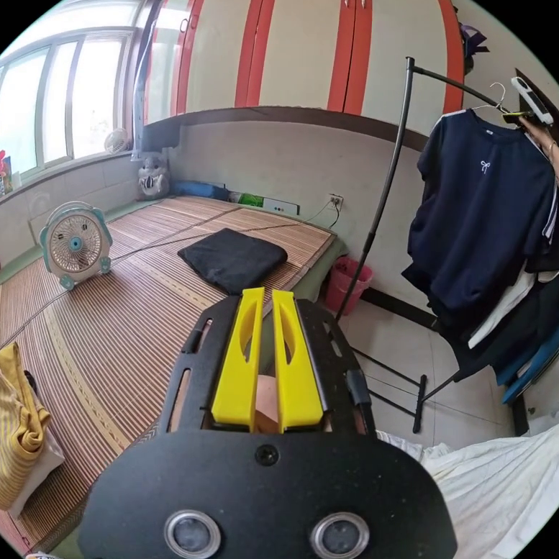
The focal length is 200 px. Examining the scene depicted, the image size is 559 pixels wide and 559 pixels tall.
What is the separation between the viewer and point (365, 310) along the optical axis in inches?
55.68

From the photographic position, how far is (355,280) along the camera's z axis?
0.796m

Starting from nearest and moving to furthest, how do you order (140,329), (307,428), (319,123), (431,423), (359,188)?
(307,428), (140,329), (431,423), (319,123), (359,188)

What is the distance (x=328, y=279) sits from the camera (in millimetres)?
1263

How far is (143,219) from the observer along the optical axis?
105.5 cm

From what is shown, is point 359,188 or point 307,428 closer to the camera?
point 307,428

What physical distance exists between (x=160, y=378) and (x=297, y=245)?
2.494 ft

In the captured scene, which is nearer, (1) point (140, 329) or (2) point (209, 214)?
(1) point (140, 329)

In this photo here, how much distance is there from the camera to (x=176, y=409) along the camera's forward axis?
0.187ft

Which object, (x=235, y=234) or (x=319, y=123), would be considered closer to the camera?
(x=235, y=234)

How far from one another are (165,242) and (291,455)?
96.2 centimetres

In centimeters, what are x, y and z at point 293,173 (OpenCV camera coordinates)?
(9.6, -71.4, 127.3)

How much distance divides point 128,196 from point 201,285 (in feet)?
4.700

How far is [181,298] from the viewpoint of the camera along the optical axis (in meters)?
0.560

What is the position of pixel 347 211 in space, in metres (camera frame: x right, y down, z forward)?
(0.442, -0.442, 1.242)

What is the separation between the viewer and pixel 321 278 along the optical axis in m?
0.883

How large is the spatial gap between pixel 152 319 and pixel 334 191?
1.221 meters

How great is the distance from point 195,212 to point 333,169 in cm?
89.8

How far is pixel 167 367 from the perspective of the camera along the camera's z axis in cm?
38.2

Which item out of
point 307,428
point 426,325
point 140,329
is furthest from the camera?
point 426,325

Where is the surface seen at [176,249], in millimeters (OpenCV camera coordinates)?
(-428, -134, 779)

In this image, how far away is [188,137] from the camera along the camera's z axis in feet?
4.575

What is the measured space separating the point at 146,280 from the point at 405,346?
150.6 centimetres
